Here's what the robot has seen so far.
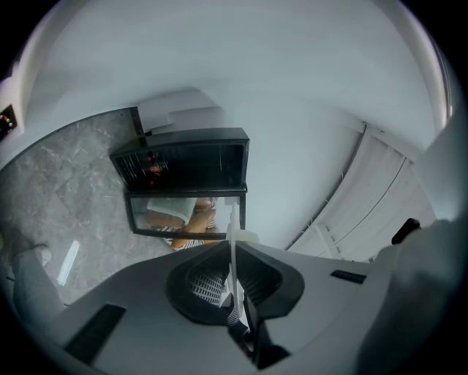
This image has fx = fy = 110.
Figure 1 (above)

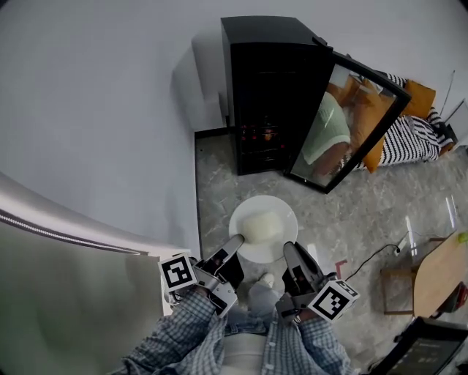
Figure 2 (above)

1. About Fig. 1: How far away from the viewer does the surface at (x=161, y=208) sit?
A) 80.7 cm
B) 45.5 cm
A
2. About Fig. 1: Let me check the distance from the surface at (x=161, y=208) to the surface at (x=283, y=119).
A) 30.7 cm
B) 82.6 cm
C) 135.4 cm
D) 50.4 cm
C
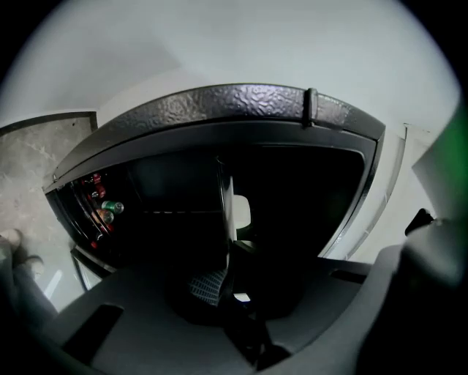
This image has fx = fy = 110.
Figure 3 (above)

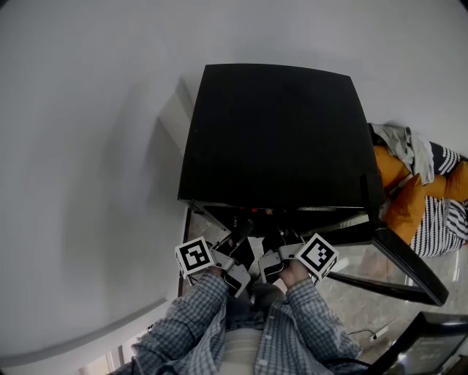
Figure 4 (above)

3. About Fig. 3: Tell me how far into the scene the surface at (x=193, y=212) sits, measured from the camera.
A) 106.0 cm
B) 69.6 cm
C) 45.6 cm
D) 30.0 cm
C
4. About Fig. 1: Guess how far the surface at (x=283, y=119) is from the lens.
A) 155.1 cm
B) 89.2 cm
B
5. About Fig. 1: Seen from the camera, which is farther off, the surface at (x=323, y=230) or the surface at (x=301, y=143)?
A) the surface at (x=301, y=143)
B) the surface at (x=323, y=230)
B
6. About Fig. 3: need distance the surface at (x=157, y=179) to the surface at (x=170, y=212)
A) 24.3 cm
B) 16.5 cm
B
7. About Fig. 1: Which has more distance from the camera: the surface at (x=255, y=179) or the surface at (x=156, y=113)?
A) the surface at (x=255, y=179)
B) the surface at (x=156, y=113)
A
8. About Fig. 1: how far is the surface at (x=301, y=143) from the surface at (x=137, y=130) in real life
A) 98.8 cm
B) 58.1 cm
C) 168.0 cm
C
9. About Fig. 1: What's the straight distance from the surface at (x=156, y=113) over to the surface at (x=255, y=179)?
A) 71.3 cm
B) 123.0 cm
B
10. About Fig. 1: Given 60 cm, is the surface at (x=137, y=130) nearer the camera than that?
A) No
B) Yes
A
